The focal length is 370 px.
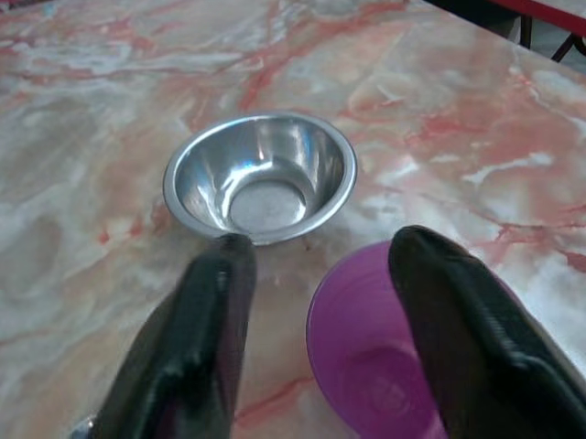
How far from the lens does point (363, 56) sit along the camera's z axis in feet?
1.365

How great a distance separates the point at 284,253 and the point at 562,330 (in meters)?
0.165

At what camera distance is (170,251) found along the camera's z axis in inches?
10.20

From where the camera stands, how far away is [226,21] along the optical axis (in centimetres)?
51.1

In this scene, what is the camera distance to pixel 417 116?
33.5cm

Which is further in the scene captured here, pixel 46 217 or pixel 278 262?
pixel 46 217

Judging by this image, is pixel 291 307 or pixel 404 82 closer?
pixel 291 307

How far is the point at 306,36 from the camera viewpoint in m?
0.461

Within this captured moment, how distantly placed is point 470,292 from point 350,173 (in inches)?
6.78

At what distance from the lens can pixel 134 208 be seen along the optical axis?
0.290 metres

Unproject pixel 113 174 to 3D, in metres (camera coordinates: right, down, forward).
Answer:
(-0.159, -0.040, 0.319)

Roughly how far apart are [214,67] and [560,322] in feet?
1.326

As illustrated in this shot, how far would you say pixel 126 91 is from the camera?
0.410 metres

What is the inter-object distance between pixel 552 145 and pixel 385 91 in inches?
5.97

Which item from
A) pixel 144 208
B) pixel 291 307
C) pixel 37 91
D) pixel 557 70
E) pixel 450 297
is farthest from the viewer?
pixel 37 91

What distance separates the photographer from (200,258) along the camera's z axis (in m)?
0.081

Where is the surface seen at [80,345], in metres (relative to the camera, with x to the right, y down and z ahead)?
(-0.130, 0.075, 0.221)

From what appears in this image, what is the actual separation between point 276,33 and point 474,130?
28.9 centimetres

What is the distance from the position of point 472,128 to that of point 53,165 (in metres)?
0.374

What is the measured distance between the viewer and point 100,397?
0.655 feet

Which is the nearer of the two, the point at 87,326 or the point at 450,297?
the point at 450,297

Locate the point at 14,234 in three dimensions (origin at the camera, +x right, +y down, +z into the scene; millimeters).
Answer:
(-217, 11, 283)

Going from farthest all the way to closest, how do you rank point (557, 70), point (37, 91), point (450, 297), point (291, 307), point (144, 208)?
point (37, 91)
point (557, 70)
point (144, 208)
point (291, 307)
point (450, 297)
